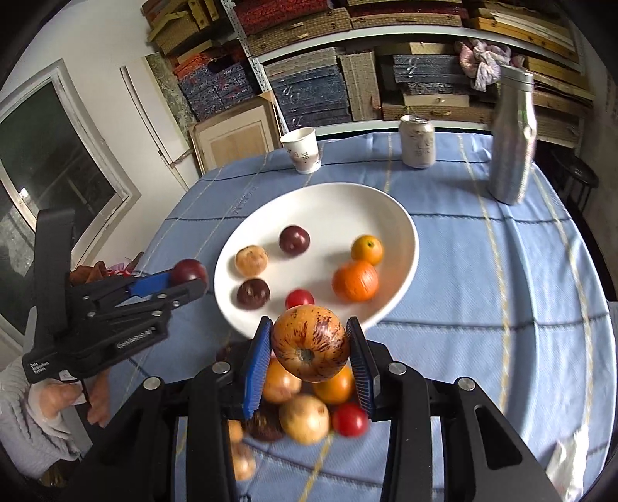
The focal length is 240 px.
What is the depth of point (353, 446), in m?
0.16
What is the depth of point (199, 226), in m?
0.47
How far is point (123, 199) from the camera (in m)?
1.06
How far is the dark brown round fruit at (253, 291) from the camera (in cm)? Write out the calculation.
Actual size ≈ 3.8 cm
Opposite edges: (253, 278), (253, 310)
Size in pixels = 310 - 278 = 32 px
Depth = focal length × actual size / size in pixels = 240 × 3.8 / 32 = 28.5 cm
